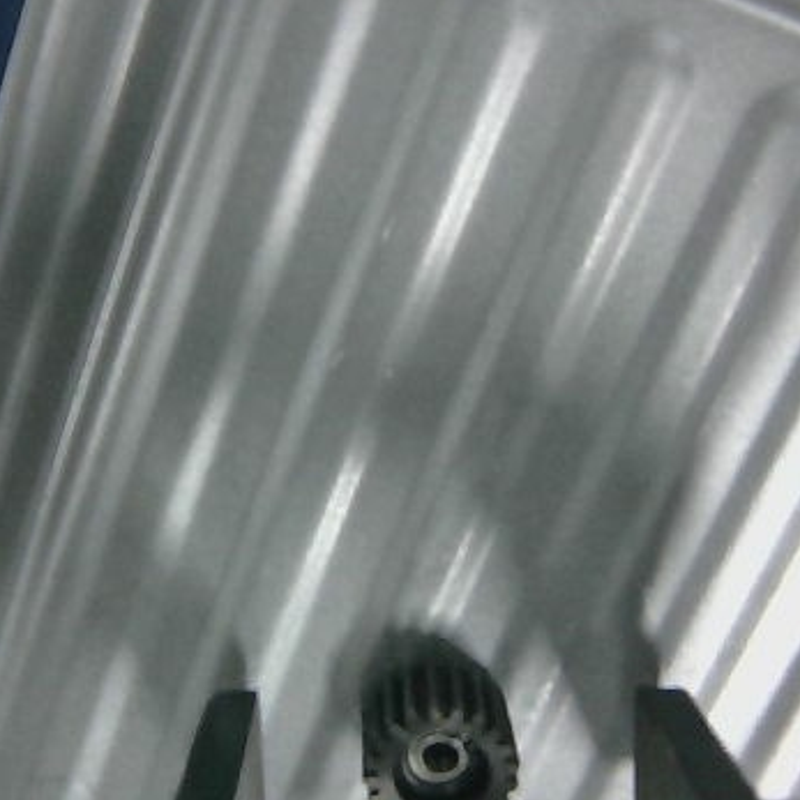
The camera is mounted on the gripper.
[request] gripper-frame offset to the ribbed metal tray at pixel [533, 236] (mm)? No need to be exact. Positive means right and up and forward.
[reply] [+10, +76, -13]
